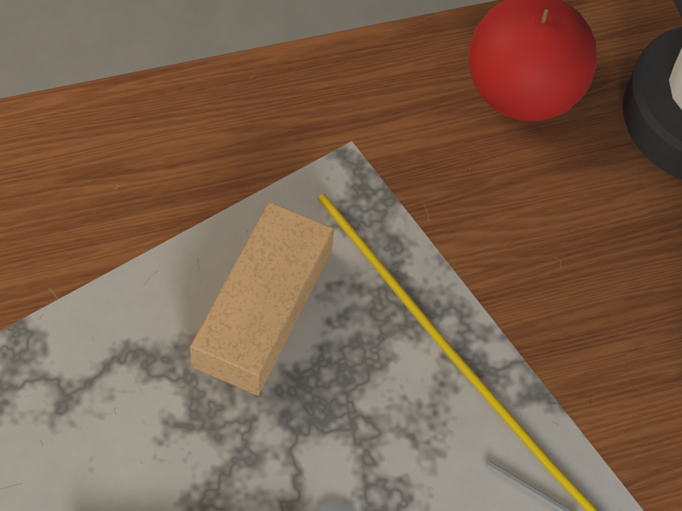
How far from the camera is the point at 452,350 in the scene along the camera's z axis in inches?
32.63

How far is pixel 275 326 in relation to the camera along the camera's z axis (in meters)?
0.803

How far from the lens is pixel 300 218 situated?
838 mm

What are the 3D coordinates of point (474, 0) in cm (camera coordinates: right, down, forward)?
(18.0, -34.4, 189.2)

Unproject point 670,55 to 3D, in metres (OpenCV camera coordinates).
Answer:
(0.212, -0.129, 0.905)

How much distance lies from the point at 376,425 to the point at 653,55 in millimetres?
305

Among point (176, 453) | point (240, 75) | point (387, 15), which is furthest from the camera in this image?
point (387, 15)

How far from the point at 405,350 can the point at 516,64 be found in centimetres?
18.8

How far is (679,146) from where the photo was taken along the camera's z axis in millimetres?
875

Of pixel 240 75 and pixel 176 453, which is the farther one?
pixel 240 75

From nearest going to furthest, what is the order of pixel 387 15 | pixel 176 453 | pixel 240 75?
pixel 176 453, pixel 240 75, pixel 387 15

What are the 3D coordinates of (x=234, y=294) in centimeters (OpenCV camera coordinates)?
(-6.2, 2.3, 81.1)

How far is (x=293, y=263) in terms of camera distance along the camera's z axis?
2.699 feet

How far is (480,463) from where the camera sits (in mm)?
802

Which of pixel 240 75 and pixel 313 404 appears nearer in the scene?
pixel 313 404

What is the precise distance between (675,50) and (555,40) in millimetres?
98

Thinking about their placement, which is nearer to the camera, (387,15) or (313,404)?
(313,404)

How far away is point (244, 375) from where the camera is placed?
0.796m

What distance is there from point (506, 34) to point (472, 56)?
3.1 centimetres

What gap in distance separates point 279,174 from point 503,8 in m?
0.174

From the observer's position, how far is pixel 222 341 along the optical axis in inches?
31.35

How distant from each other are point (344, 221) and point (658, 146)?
0.671 feet

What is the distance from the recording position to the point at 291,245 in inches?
32.61
